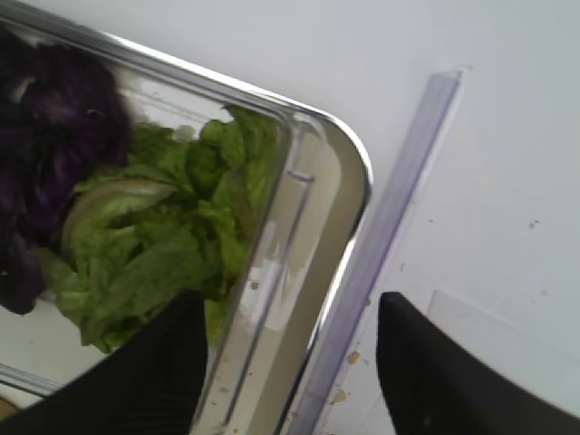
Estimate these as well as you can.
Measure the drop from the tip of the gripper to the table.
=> The drop is 93 millimeters.
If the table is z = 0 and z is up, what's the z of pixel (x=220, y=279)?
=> Its height is 32 millimeters.
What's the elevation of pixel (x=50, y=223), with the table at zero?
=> It's 22 millimeters up.
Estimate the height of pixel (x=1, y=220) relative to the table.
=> It's 18 millimeters up.
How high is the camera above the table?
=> It's 202 millimeters up.
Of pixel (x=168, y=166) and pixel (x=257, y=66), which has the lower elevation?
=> Pixel (x=257, y=66) is lower.
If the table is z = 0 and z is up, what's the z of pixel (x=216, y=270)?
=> It's 34 millimeters up.
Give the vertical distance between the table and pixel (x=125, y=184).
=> Its height is 31 millimeters.
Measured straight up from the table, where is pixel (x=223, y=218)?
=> It's 31 millimeters up.
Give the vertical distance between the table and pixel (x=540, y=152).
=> Its height is 0 millimeters.
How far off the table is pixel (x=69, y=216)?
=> Its height is 26 millimeters.
